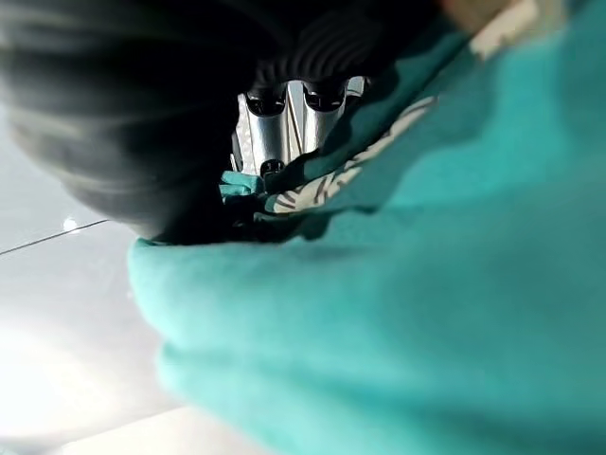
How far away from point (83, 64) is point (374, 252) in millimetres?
70

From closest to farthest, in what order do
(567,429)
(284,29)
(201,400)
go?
(567,429), (284,29), (201,400)

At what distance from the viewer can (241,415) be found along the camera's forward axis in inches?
3.45

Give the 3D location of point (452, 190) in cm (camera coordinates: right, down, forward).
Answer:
(4.0, -1.3, 7.4)

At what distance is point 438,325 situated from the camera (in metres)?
0.06

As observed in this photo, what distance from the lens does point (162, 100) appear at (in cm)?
6.3

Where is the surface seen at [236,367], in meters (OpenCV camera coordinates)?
(-0.015, 0.037, 0.088)

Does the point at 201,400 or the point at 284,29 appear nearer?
the point at 284,29

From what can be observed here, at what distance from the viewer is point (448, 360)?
0.205 ft

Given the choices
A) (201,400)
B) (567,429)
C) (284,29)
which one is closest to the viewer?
(567,429)

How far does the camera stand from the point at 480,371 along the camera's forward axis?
0.06 meters

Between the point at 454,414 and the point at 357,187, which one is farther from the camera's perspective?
the point at 357,187

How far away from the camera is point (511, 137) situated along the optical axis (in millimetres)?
71

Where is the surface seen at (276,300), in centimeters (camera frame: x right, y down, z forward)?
(-0.3, 1.6, 8.1)

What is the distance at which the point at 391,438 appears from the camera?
0.07 metres

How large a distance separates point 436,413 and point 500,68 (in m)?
0.08

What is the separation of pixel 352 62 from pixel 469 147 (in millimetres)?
44

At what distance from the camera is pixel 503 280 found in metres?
0.06

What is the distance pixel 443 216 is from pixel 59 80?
0.08 m

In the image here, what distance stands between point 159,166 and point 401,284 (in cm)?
6.5

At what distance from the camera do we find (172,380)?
3.96 inches

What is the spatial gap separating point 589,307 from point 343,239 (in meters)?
0.05

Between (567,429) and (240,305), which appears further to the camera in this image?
(240,305)
